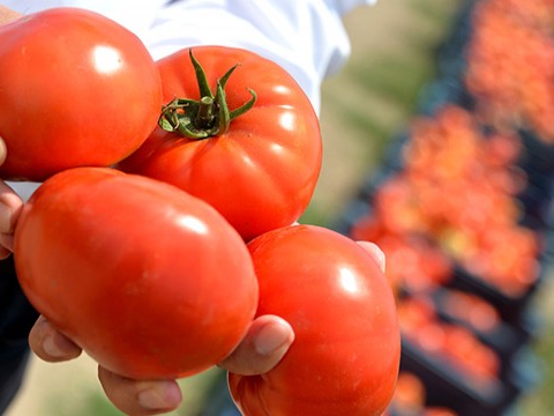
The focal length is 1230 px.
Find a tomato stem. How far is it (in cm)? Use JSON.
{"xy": [203, 109], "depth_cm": 56.1}
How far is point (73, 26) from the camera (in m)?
0.52
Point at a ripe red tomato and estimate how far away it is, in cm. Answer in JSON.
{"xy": [136, 272], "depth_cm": 47.4}
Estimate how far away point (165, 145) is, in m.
0.55
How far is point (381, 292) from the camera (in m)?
0.54
